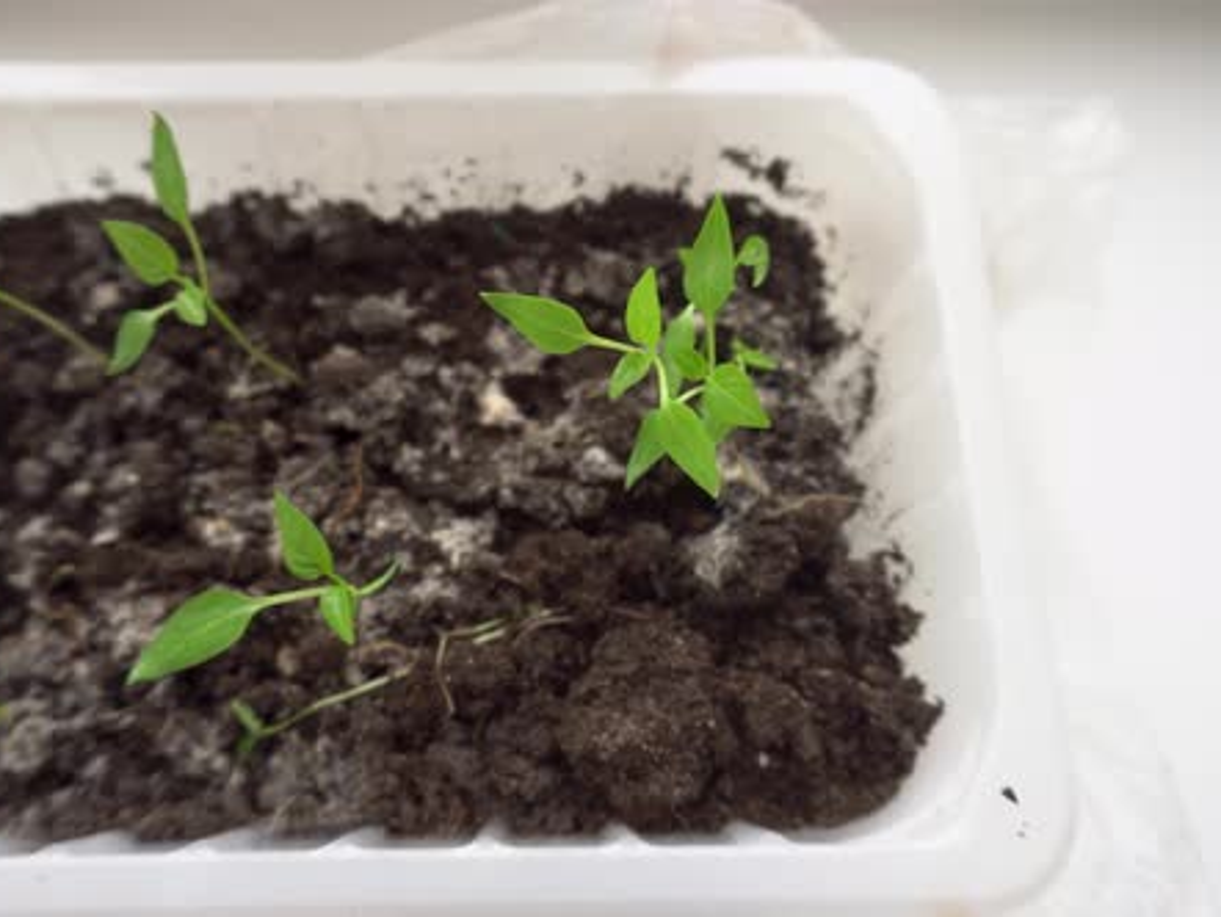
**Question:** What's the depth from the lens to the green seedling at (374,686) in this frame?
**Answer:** Its depth is about 6.4 inches.

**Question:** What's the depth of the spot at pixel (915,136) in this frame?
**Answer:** Its depth is about 6.9 inches.

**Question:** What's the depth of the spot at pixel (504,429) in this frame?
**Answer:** Its depth is about 7.1 inches.

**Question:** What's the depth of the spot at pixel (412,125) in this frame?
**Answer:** Its depth is about 7.3 inches.

